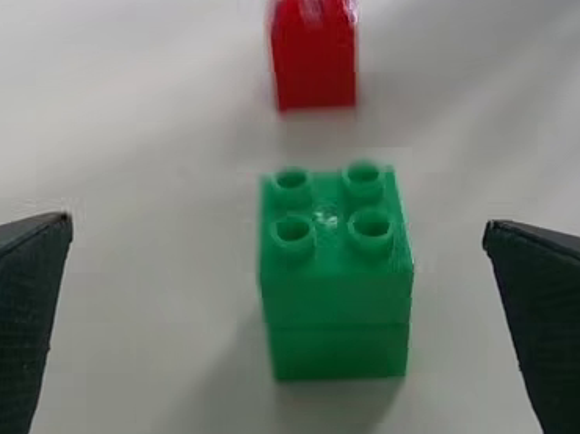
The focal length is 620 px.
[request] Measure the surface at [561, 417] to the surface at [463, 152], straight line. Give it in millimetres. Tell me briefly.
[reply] They're about 141mm apart.
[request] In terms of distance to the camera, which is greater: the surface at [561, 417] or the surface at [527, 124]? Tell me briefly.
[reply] The surface at [527, 124] sits farther back.
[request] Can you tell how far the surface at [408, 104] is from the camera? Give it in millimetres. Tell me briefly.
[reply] Roughly 240mm.
